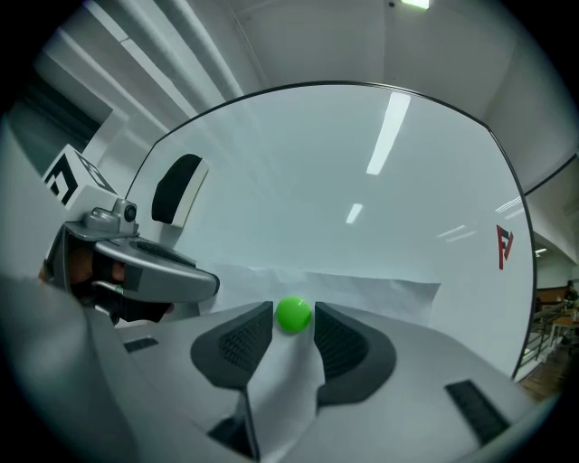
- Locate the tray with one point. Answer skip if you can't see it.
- skip
